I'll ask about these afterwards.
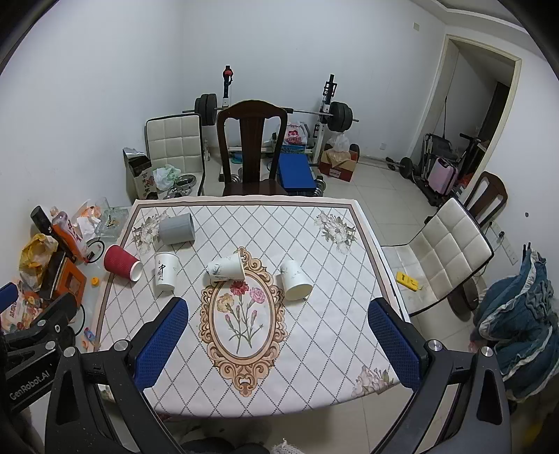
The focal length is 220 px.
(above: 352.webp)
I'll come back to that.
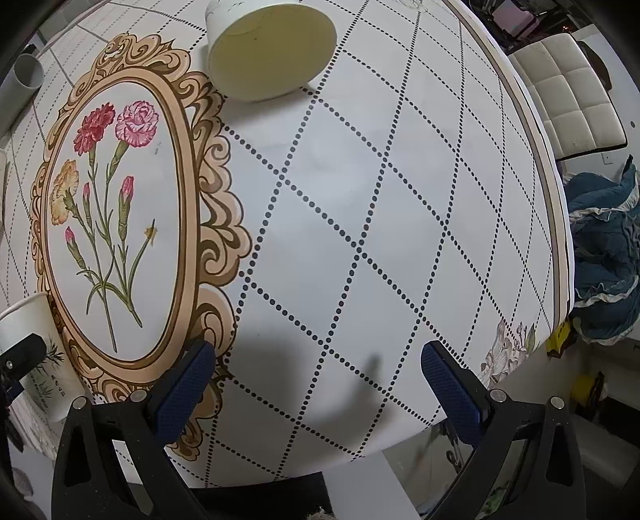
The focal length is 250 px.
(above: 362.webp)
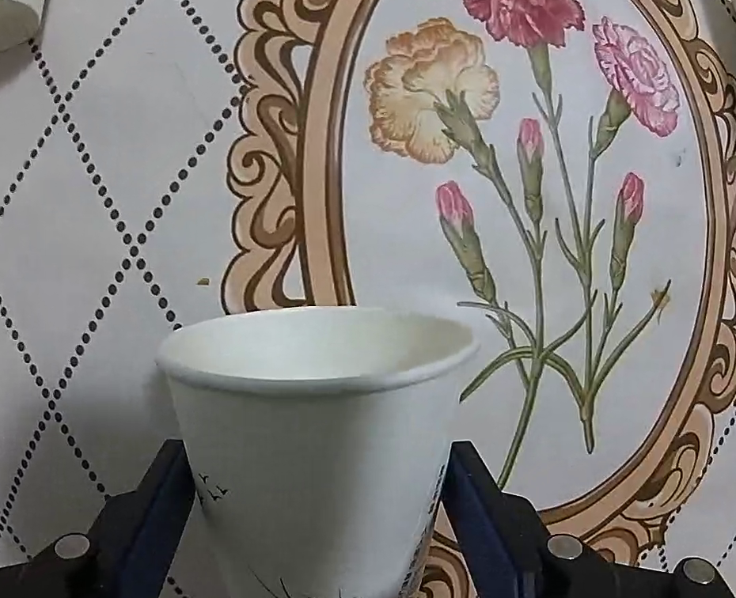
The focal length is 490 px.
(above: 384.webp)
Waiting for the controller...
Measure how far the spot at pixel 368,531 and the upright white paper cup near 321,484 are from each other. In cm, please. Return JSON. {"answer_cm": 1.6}
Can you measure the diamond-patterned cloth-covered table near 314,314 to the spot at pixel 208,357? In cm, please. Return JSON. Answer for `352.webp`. {"answer_cm": 28.7}
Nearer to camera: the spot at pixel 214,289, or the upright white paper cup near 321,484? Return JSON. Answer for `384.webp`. {"answer": "upright white paper cup near 321,484"}
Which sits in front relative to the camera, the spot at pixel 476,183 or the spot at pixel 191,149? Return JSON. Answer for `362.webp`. {"answer": "spot at pixel 191,149"}
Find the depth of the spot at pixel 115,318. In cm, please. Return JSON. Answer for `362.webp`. {"answer_cm": 12.5}
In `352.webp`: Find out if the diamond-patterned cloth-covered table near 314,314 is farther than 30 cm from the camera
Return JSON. {"answer": true}
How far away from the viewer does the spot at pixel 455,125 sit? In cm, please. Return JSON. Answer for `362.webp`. {"answer_cm": 15.3}
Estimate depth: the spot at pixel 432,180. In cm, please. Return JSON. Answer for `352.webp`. {"answer_cm": 225.2}
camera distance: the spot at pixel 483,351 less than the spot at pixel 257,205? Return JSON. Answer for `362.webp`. {"answer": false}
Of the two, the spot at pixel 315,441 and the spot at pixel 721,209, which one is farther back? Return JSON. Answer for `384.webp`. {"answer": "spot at pixel 721,209"}
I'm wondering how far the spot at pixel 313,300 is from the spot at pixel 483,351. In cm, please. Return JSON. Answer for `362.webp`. {"answer_cm": 15.9}
